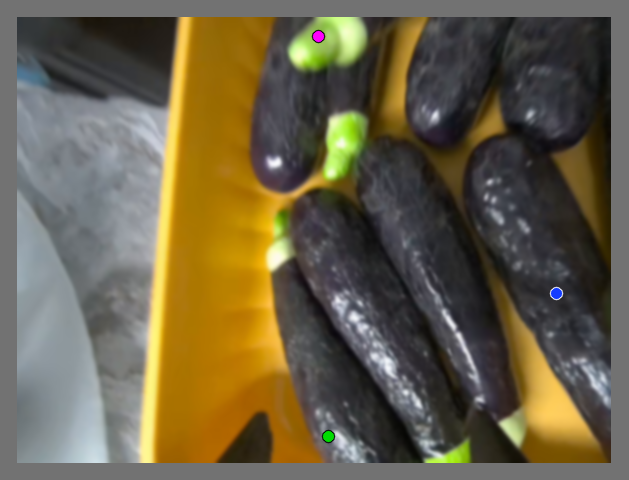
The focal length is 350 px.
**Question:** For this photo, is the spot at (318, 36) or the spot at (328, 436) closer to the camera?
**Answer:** the spot at (318, 36)

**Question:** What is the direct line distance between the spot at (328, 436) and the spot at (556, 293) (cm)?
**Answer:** 11.6 cm

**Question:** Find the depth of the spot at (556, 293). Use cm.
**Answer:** 12.3 cm

